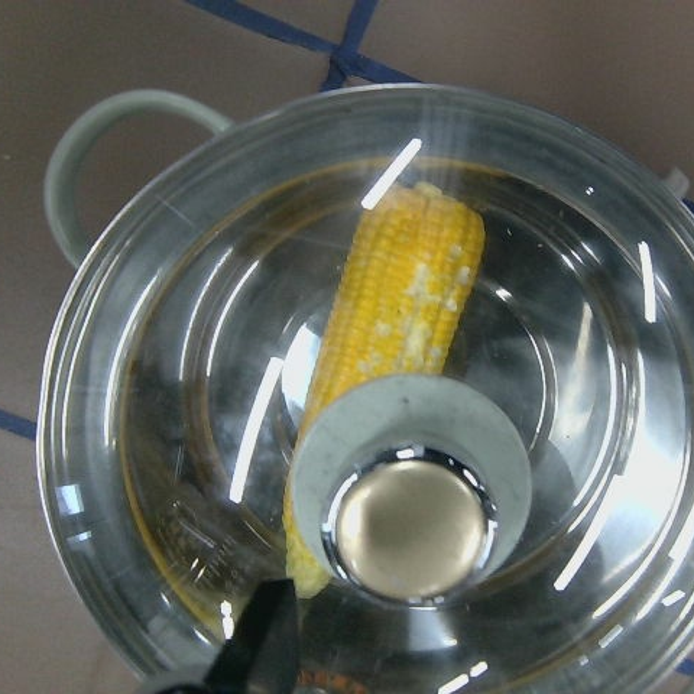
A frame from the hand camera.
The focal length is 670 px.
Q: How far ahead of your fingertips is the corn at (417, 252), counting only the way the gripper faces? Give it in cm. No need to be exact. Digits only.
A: 11
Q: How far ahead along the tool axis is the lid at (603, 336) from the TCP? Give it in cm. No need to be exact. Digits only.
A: 14
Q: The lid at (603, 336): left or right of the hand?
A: right
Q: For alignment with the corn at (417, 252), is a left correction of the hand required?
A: yes
